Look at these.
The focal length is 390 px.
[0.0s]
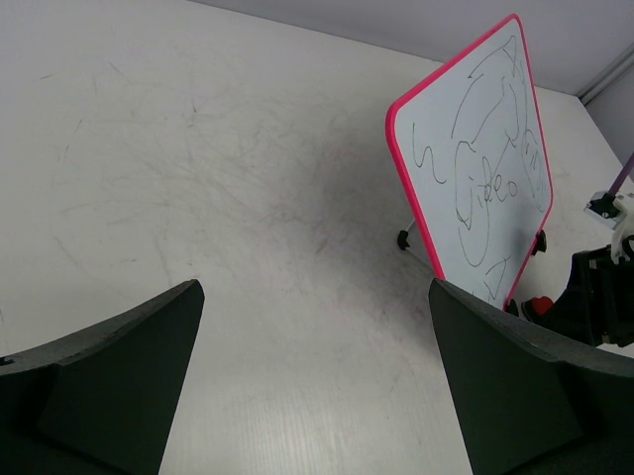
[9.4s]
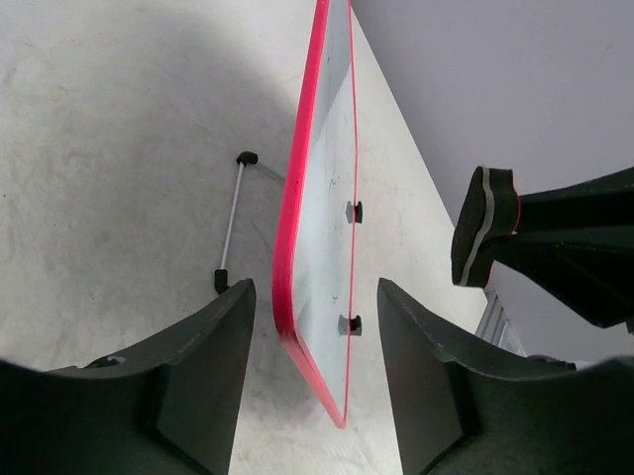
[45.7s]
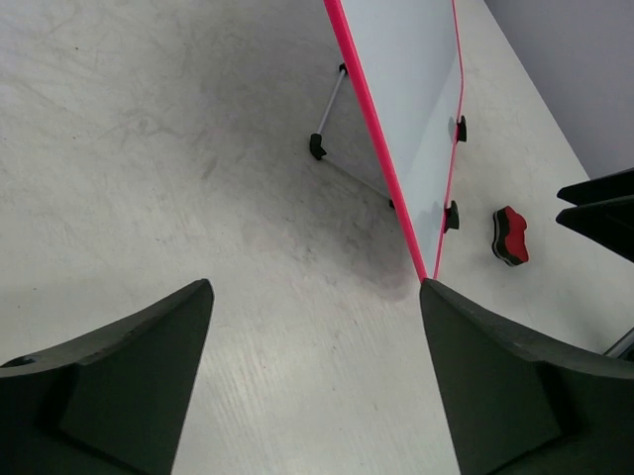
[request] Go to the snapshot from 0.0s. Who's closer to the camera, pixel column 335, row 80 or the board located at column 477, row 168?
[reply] The board located at column 477, row 168.
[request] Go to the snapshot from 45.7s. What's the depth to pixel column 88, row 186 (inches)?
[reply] Approximately 9.7 inches.
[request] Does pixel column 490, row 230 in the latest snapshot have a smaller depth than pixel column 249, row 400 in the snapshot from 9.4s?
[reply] No.
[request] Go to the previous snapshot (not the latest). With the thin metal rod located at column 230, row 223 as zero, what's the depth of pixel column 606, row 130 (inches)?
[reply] Approximately 12.0 inches.
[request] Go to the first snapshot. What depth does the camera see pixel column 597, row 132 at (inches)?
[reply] Approximately 32.6 inches.
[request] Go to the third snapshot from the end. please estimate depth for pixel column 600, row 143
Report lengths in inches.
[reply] Approximately 31.7 inches.
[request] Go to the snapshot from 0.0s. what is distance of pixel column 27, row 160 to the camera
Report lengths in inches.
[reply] Approximately 14.7 inches.
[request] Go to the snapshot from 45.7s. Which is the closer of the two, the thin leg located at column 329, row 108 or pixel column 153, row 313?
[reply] Pixel column 153, row 313.
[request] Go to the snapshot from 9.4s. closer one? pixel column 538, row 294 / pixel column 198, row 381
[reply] Pixel column 198, row 381.
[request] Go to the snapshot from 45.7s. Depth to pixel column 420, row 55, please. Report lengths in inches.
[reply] Approximately 12.1 inches.
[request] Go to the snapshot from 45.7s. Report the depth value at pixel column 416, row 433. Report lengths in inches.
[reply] Approximately 11.7 inches.
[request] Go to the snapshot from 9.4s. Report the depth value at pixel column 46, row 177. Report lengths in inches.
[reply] Approximately 9.9 inches.
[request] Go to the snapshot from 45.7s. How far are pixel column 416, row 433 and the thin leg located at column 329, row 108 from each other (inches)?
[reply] Approximately 12.1 inches.
